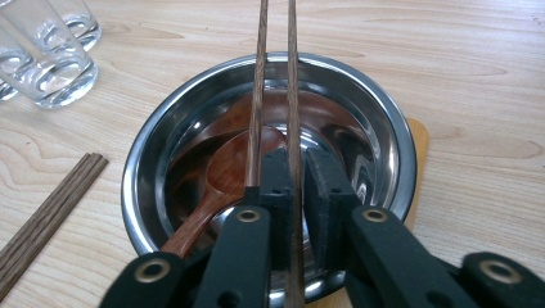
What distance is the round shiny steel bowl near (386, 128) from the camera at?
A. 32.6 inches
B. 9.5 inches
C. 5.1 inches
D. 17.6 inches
C
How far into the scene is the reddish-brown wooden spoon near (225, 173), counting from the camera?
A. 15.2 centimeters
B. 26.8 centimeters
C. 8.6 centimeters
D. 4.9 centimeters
A
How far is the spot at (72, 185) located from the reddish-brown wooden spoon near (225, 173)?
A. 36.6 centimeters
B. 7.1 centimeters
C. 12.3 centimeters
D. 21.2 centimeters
C
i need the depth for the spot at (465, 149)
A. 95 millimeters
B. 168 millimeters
B
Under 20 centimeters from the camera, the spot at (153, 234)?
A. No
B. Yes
B
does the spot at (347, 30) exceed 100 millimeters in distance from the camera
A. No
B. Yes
B
